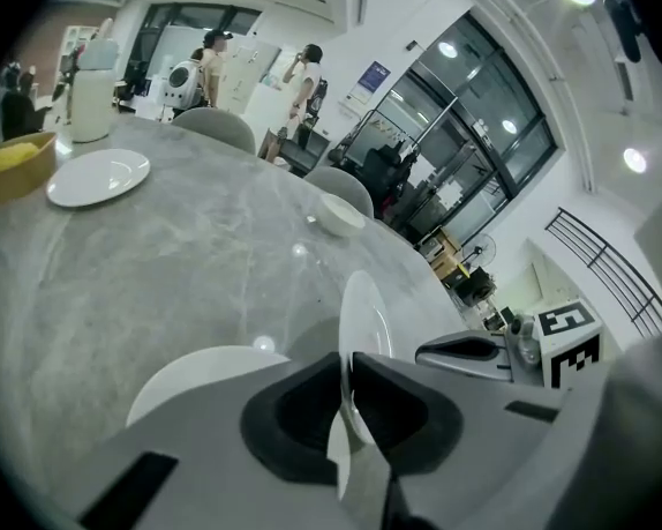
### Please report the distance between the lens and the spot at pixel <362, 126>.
Looking through the camera, the spot at pixel <362, 126> is about 2.29 m away.

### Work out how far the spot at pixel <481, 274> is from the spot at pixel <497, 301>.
Measured in 3D, the distance from the spot at pixel <481, 274> to the spot at pixel <497, 301> is 2.31 m.

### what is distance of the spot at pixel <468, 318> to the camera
From the lens, the spot at pixel <468, 318> is about 2.91 m away.

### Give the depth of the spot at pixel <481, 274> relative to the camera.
The scene depth at the spot at pixel <481, 274> is 3.04 m.

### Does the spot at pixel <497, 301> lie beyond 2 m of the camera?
yes

